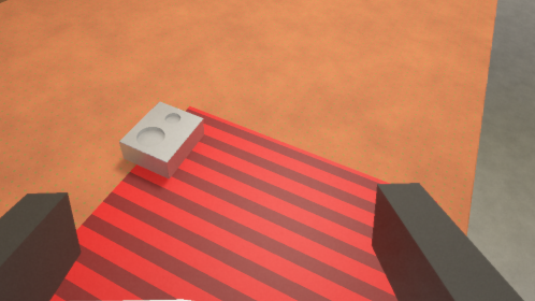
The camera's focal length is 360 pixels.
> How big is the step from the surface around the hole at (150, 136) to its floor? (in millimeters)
5 millimeters.
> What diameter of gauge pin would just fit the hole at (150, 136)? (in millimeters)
29 millimeters.
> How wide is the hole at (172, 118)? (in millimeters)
17 millimeters.
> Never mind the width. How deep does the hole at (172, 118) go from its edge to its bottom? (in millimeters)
5 millimeters.
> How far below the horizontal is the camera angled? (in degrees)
49°.
